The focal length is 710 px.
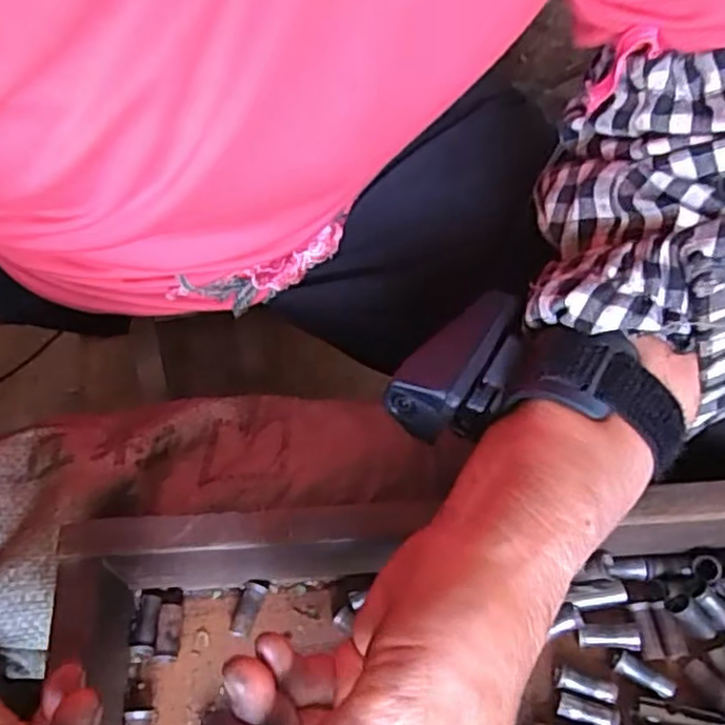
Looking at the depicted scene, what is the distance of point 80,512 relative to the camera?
1.008ft

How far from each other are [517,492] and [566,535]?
2.0 centimetres

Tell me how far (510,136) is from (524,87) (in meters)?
0.026

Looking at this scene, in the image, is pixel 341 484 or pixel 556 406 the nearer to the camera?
pixel 556 406

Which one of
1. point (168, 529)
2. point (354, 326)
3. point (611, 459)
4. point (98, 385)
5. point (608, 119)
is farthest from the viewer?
point (98, 385)

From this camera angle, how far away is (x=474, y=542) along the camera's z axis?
0.742 feet

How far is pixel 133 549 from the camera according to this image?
274mm

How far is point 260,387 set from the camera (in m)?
0.772

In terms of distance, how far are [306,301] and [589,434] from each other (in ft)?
1.013

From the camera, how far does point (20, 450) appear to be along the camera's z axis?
33.5 cm

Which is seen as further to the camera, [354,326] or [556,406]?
[354,326]

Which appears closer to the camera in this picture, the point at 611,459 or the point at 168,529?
the point at 611,459

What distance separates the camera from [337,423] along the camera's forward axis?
37.3 centimetres

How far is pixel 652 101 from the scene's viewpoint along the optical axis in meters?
0.302

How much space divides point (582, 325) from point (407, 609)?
4.81 inches

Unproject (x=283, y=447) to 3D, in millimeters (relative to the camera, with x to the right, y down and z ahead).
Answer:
(-42, 46, 361)

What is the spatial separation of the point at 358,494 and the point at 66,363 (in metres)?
0.587

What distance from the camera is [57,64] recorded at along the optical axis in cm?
25.3

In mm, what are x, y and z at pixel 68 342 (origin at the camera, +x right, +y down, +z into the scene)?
(-350, -20, 827)

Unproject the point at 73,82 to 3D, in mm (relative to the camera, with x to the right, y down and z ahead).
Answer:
(-104, -97, 261)

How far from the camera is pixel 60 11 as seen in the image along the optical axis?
0.776ft

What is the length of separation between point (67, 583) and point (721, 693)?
27.2cm

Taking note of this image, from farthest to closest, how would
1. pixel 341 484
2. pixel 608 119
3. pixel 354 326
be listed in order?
1. pixel 354 326
2. pixel 341 484
3. pixel 608 119
